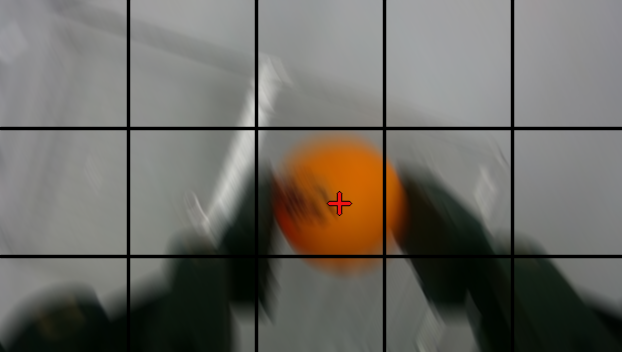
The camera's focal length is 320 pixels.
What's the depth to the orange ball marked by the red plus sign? 7.4 cm
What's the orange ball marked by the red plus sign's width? 3.4 cm
